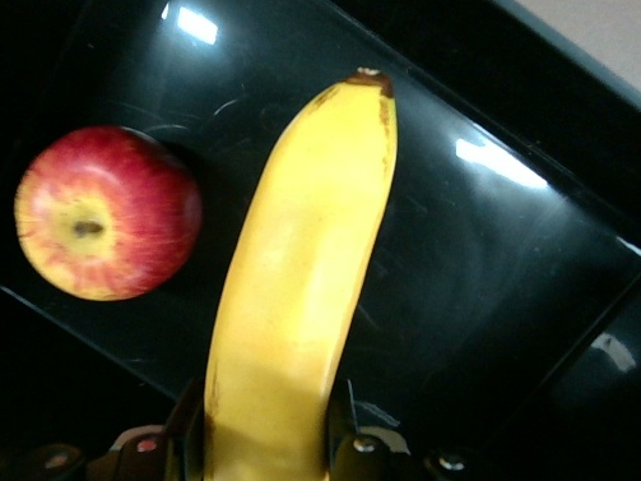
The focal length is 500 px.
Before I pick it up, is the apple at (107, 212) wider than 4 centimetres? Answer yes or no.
yes
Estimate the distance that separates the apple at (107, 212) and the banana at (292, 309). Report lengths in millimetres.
98 millimetres
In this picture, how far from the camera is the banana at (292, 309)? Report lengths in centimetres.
13.0 centimetres
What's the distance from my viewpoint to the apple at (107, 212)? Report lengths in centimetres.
19.0 centimetres
